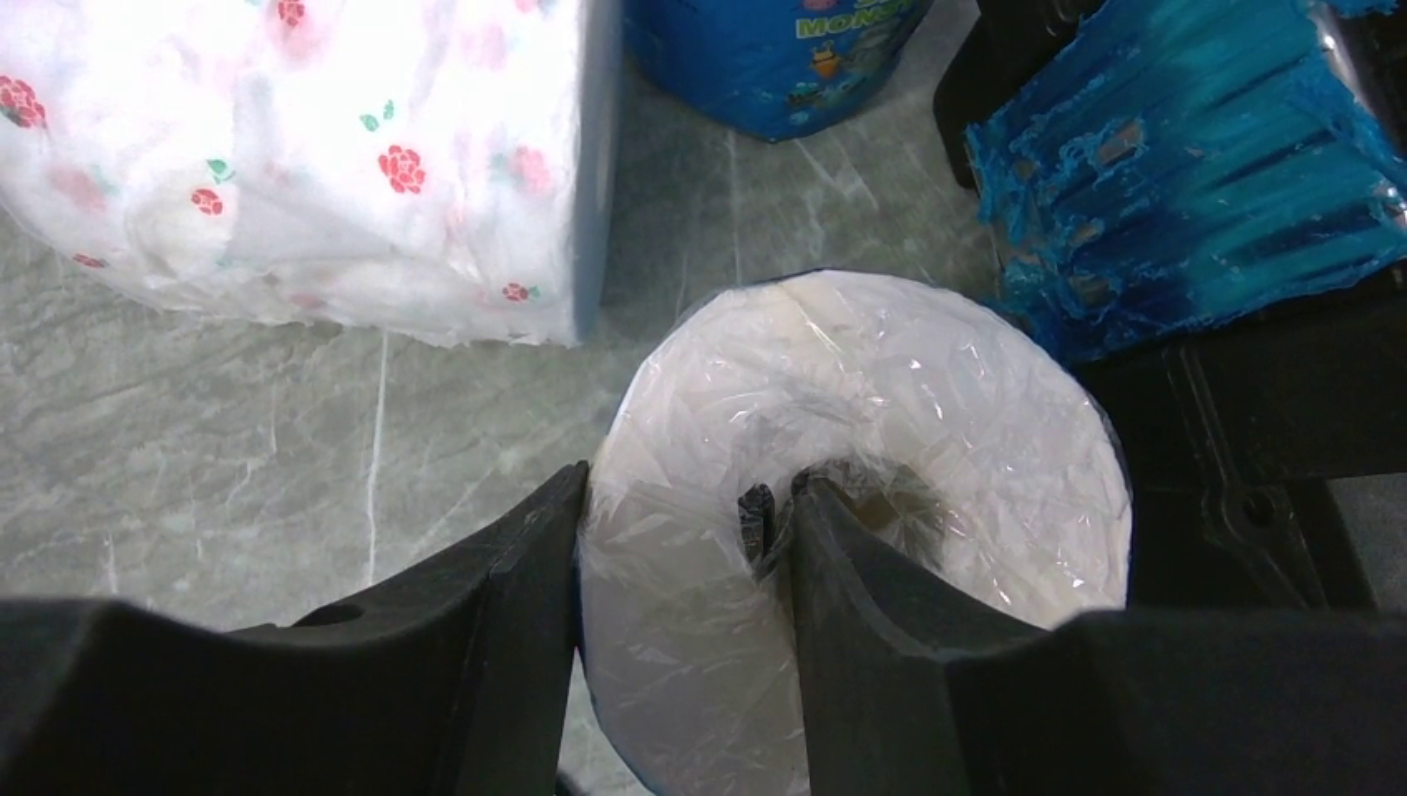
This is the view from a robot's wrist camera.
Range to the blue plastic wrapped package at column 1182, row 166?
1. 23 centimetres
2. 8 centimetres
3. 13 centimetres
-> 3. 13 centimetres
